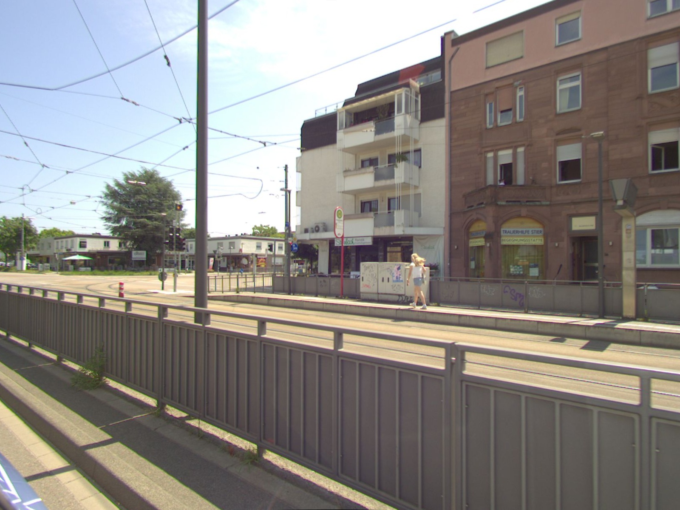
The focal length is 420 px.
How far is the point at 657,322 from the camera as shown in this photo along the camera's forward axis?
872cm

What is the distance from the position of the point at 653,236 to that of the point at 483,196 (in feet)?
24.5

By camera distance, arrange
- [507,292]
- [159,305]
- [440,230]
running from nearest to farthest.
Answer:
[507,292], [159,305], [440,230]

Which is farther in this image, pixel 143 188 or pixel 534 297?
pixel 143 188

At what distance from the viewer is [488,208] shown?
21337mm

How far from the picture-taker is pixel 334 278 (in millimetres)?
17384

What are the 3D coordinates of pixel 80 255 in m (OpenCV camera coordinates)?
(-48.09, 0.04, 77.89)

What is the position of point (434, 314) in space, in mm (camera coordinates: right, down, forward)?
(2664, 1620, 11921)

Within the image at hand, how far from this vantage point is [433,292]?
47.5 ft

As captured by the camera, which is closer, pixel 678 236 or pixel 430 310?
pixel 430 310

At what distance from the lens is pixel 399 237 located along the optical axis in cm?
2691

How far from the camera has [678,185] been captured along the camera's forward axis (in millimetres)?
17844

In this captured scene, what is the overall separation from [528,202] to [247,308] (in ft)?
48.9

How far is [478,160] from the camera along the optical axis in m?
23.6

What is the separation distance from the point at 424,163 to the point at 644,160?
10.9 meters

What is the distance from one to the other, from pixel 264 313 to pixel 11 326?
21.5ft

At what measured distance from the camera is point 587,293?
1149 centimetres

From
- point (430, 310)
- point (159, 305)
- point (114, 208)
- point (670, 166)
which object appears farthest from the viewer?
point (114, 208)

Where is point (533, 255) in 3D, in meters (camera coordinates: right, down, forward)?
(9.88, 0.01, 21.85)

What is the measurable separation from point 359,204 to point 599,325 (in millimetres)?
20682

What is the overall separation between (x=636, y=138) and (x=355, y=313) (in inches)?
608

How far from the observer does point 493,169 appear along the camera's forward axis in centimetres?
2312

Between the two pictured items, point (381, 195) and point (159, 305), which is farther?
point (381, 195)
